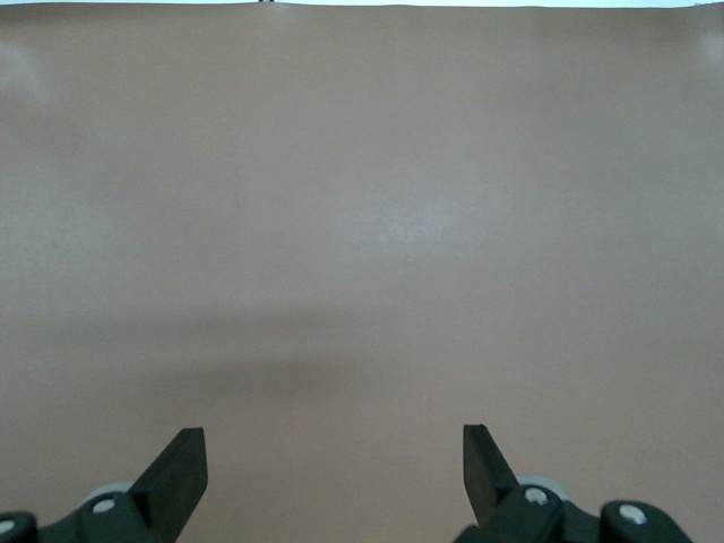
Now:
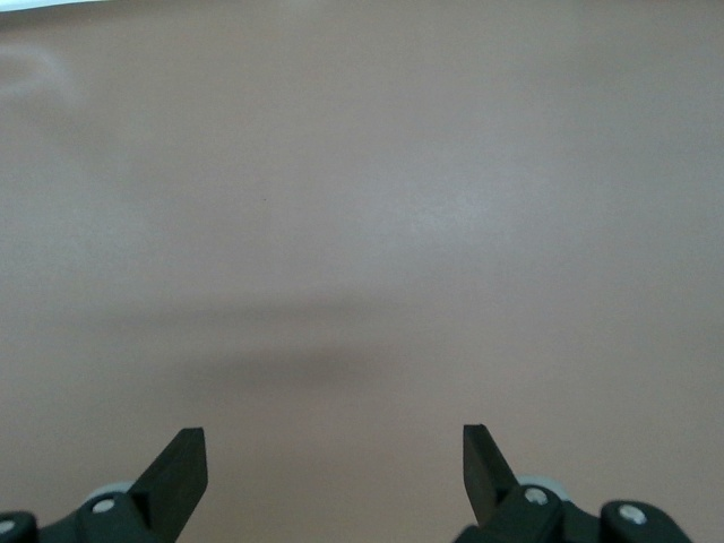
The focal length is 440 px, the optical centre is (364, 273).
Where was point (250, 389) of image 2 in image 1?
[218, 394]
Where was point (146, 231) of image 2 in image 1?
[116, 233]
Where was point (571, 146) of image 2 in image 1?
[531, 165]
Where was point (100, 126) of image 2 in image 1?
[71, 127]
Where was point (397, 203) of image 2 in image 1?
[367, 213]
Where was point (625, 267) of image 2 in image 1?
[578, 279]
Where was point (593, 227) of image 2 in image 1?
[550, 242]
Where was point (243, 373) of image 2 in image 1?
[212, 378]
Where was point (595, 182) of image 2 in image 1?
[552, 200]
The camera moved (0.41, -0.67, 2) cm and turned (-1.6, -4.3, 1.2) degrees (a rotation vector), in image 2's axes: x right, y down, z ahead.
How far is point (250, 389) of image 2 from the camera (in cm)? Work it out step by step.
Match in image 1: (218, 394)
Lens distortion: small
Corrected for the turn = (218, 394) rotated by (1.6, 4.3, -1.2) degrees = (257, 381)
Shift in y = 381 - 389 = -8 px, too small to triangulate
Estimated depth ≈ 63.2 cm
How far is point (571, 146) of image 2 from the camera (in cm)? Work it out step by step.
Match in image 1: (531, 165)
Lens distortion: small
Corrected for the turn = (531, 165) rotated by (1.6, 4.3, -1.2) degrees = (569, 144)
Shift in x = 569 - 571 = -2 px, too small to triangulate
Estimated depth ≈ 59.9 cm
